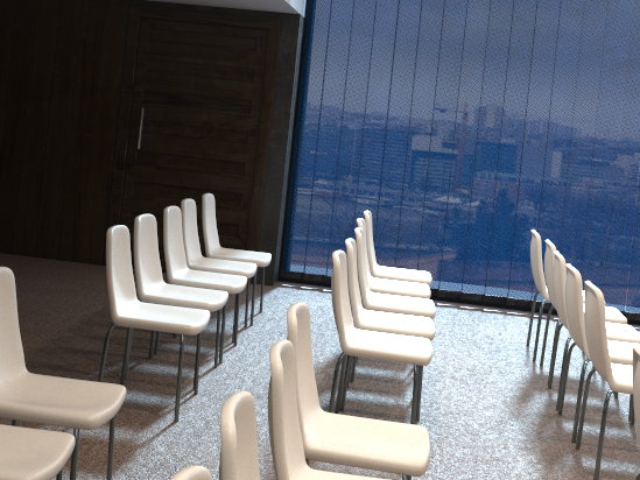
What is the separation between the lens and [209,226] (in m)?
7.90

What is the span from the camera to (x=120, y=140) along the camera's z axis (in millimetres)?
9286

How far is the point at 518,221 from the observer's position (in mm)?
9236

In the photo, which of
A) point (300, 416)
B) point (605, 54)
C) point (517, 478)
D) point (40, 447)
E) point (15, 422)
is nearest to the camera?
point (40, 447)

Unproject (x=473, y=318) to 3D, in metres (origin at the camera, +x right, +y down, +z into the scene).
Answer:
(1.29, 0.65, 8.81)

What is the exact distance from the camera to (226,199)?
931 cm

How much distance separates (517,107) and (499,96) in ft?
0.61

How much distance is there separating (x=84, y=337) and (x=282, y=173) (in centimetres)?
300

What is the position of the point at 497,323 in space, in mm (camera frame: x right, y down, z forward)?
(1473, 677, 8718)

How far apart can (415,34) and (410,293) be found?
124 inches

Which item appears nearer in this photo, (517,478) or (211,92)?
(517,478)

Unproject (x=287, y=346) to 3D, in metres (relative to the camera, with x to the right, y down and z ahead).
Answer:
(-0.10, 0.32, 3.23)

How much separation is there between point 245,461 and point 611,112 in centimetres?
717

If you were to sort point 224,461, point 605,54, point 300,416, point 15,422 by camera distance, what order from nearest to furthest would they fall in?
point 224,461 < point 300,416 < point 15,422 < point 605,54

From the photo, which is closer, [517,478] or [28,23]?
[517,478]

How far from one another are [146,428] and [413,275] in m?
3.16

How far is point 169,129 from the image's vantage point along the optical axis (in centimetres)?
928

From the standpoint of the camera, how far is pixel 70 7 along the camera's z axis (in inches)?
361

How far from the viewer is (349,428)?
390cm

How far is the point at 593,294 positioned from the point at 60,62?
19.3 ft

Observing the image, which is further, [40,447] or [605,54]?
[605,54]

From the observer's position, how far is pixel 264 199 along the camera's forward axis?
9.24 m

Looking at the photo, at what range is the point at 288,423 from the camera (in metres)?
3.29
